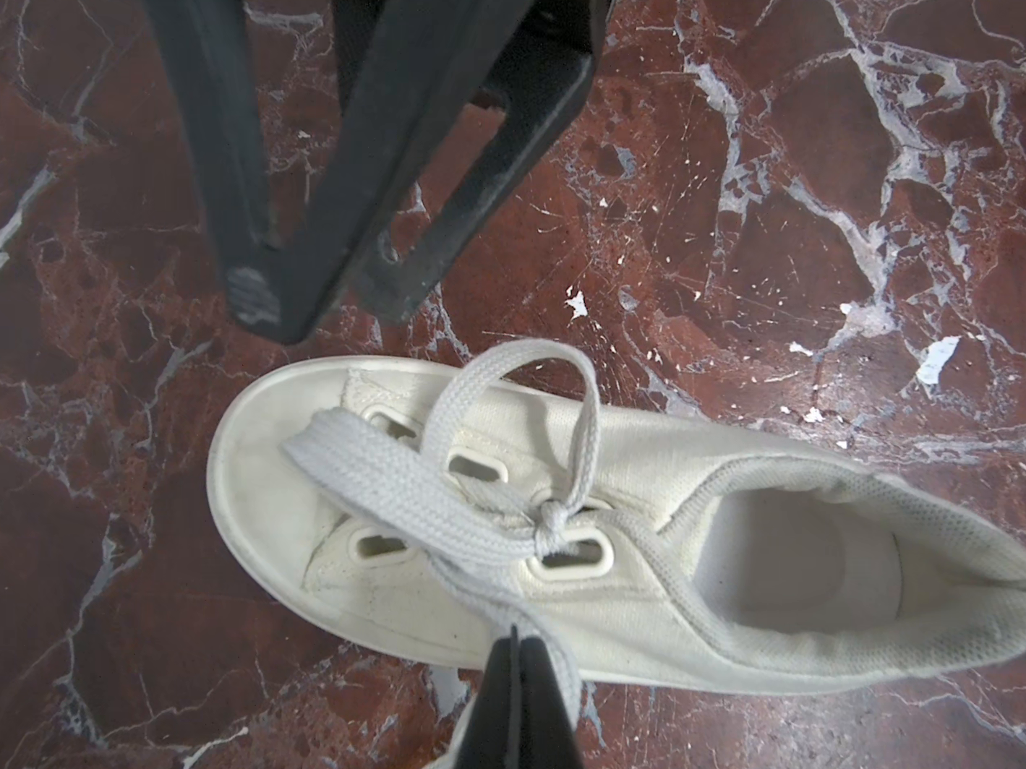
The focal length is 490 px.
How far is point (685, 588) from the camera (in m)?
0.118
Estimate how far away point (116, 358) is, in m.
0.226
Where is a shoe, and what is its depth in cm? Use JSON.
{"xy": [439, 505], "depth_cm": 13.3}
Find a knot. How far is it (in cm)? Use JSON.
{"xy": [550, 544], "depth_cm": 12.8}
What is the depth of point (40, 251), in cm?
24.1
